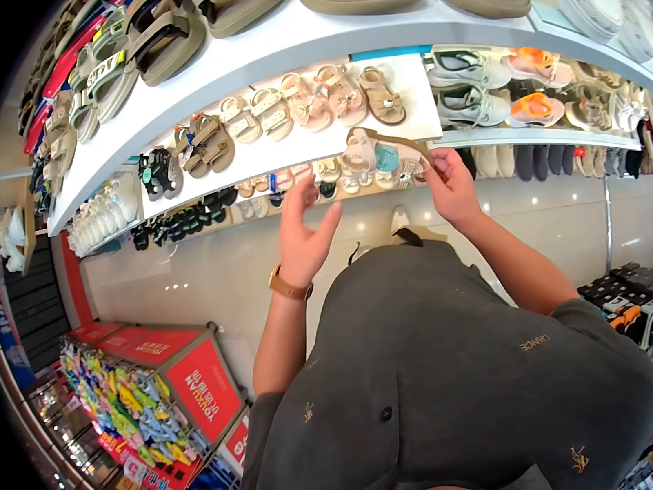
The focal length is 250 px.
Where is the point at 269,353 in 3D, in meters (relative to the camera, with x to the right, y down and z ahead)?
(-0.093, 0.168, 0.359)

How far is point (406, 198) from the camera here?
4.722 feet

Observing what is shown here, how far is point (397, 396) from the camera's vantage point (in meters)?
0.165

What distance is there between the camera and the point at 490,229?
334mm

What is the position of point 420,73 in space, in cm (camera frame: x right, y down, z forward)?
(21.2, -42.2, 47.3)

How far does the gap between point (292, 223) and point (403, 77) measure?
0.456m

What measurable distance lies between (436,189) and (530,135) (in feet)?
2.038

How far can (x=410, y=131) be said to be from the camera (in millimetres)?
509

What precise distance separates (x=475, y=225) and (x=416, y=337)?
0.235 m

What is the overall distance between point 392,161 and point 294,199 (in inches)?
6.91

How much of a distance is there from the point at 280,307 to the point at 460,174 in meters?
0.339

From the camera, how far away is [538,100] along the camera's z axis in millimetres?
462

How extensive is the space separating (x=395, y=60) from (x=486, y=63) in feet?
0.800

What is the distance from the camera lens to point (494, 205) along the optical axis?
1168 millimetres

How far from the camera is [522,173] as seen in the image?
2.918 ft

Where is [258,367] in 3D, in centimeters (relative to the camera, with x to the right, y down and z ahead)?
(-11.7, 19.7, 36.4)

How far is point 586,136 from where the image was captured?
47.9 centimetres

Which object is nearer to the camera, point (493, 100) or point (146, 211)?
point (493, 100)

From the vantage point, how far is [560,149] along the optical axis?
78.4 centimetres
